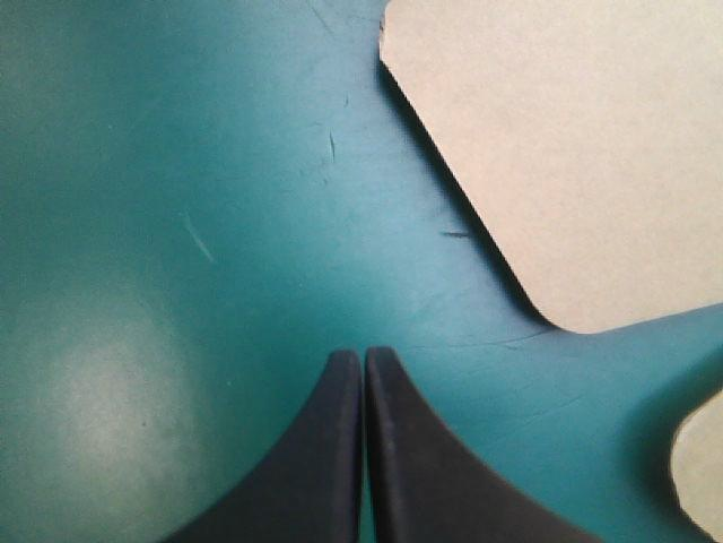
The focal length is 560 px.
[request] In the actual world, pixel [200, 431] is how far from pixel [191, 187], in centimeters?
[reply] approx 7.7 cm
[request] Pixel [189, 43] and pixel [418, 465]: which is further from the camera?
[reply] Pixel [189, 43] is more distant.
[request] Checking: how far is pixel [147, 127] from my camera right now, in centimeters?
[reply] I'd say 18.5 cm.
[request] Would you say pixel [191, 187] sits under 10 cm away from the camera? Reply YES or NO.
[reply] NO
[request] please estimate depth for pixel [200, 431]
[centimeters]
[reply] 17.5 cm.
